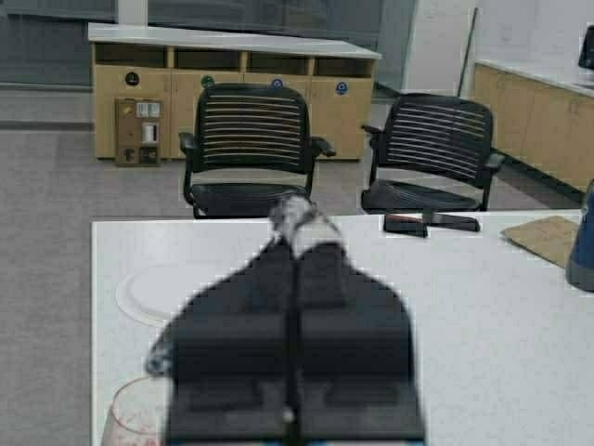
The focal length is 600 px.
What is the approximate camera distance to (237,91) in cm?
207.7

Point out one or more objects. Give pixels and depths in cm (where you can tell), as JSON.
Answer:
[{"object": "white plate", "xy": [153, 293], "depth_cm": 92.0}, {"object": "blue bottle", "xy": [583, 251]}]

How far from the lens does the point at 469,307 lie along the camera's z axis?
3.292 feet

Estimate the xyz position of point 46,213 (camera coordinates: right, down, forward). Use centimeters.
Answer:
(-141.9, 2.5, 309.2)

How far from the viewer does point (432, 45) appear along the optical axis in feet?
17.437

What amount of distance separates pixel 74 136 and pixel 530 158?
3456 mm

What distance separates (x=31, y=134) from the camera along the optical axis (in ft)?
14.093

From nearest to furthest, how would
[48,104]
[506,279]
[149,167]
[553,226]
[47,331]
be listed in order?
1. [506,279]
2. [553,226]
3. [47,331]
4. [149,167]
5. [48,104]

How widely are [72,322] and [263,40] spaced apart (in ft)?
8.218

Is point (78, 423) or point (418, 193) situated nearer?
point (78, 423)

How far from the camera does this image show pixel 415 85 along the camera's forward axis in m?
5.436

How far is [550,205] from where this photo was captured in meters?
4.040

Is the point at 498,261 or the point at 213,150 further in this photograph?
the point at 213,150

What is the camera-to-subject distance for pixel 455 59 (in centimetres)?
538.2

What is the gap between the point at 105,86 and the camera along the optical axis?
3723 mm

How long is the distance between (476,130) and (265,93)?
810mm

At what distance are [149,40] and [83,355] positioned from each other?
2225 mm

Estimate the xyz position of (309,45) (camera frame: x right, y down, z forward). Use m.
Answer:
(-0.074, -1.111, 4.077)
